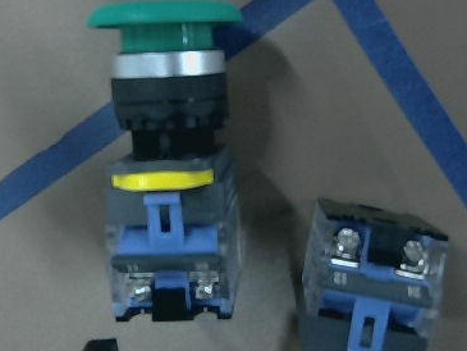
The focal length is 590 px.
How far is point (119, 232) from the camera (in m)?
0.143
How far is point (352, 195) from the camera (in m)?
0.174
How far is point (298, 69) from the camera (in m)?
0.170
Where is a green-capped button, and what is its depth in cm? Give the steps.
Pixel: (164, 26)
Endpoints: (164, 0), (166, 50)
Apparent size = √((166 − 164)² + (50 − 0)²) = 50 px
Real size ≈ 1.2 cm
Depth = focal length × real size ÷ apparent size = 590 × 1.2 ÷ 50 = 14.2 cm
